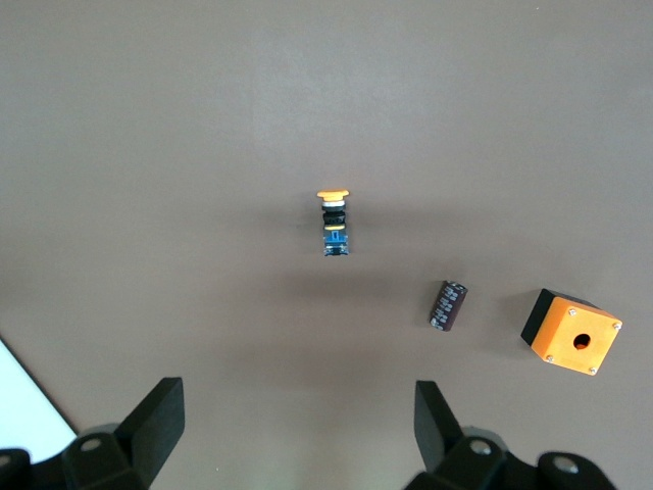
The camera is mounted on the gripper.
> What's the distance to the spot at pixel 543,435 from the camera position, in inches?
23.3 in.
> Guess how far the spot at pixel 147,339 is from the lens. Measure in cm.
56.2 cm.
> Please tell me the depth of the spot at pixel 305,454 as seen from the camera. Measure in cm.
60.9 cm.
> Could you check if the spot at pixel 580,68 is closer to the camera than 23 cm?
No.
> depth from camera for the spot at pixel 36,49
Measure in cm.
46.7 cm.
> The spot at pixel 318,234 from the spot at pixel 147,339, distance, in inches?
11.5 in.
